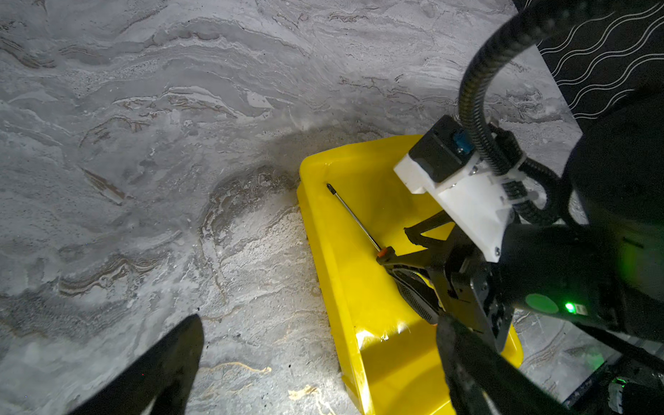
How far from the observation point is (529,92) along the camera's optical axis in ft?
1.626

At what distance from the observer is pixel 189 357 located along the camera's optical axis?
0.087 metres

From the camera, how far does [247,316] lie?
0.253 metres

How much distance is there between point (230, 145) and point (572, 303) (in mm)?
318

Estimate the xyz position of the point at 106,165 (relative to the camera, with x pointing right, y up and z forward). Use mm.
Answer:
(-233, 41, 237)

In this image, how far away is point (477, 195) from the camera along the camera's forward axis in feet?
0.560

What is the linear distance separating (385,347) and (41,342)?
32.1cm

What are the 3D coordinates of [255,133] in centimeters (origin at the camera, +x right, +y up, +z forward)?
(-9.7, 8.8, 29.5)

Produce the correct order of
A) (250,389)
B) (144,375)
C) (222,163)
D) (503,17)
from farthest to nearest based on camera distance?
1. (503,17)
2. (222,163)
3. (250,389)
4. (144,375)

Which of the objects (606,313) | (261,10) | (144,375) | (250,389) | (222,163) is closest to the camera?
(144,375)

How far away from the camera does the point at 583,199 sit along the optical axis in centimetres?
10.8

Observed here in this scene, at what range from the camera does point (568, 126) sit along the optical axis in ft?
1.675

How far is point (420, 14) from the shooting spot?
1.451 feet

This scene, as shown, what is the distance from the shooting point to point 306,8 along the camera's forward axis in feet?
1.186

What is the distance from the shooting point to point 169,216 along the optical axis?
0.247 meters

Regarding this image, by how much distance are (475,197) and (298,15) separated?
36.1cm

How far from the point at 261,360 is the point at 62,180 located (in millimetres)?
256

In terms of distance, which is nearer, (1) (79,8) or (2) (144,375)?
(2) (144,375)

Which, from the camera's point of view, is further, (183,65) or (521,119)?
(521,119)

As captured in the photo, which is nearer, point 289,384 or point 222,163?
point 289,384

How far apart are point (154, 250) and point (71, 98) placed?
178mm

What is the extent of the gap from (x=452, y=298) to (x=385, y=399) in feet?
0.425

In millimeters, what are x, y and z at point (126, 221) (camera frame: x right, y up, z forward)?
(-206, -13, 234)
